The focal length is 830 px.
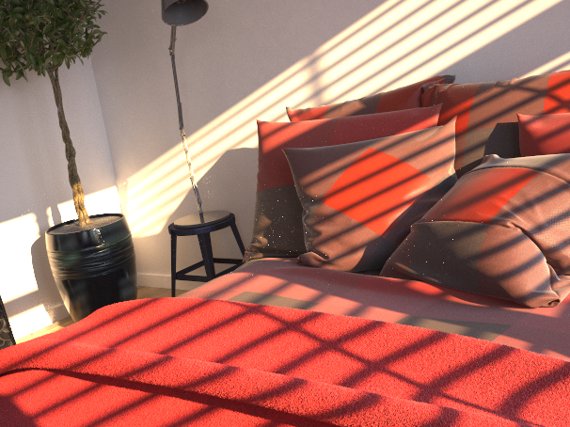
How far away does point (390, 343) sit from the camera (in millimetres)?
1824

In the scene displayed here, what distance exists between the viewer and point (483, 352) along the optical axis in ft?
5.66

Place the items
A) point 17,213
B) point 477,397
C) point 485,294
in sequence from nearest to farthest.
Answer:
point 477,397 → point 485,294 → point 17,213

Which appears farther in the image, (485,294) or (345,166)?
(345,166)

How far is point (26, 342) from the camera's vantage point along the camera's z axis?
2195mm

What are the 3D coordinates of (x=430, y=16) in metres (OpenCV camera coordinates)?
(0.57, -0.78, 3.39)

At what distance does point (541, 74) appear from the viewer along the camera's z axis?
3189mm

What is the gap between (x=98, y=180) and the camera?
470 centimetres

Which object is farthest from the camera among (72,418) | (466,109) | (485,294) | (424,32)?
(424,32)

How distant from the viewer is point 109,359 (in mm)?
1901

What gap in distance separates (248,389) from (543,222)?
1.02m

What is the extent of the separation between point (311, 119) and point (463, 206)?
1223mm

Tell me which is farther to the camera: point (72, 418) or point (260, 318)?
point (260, 318)

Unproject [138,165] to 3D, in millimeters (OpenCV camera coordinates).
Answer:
(-824, -273, 4650)

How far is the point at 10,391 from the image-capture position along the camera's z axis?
2.08m

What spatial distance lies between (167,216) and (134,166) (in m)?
0.36

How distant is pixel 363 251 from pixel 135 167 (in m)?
2.27

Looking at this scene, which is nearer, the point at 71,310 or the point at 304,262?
the point at 304,262

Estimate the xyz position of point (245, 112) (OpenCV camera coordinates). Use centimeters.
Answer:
(-20, -49, 408)

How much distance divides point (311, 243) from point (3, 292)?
2.09 meters

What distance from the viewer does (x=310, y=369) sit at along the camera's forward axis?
182cm

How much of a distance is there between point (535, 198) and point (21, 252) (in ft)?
9.41

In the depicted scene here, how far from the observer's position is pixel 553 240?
7.37ft
